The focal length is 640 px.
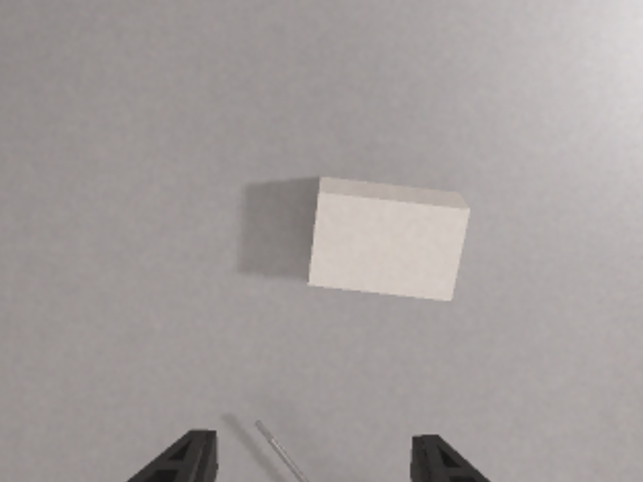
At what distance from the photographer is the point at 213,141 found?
242mm

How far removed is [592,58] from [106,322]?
0.216 metres

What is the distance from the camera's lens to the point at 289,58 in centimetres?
23.1

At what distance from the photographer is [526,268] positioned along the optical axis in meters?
0.258

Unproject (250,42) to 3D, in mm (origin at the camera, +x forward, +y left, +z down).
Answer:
(229, 25, -71)

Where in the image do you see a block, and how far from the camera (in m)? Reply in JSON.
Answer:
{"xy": [388, 237], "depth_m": 0.231}

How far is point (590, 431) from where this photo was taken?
0.285 metres

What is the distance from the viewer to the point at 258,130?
24.1cm

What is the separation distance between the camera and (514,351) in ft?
0.890

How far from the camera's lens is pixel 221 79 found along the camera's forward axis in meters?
0.234

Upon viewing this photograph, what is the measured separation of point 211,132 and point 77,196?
0.060 meters

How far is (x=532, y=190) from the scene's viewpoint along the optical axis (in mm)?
247

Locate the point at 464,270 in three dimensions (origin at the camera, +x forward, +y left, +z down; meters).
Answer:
(0.259, -0.058, 0.012)
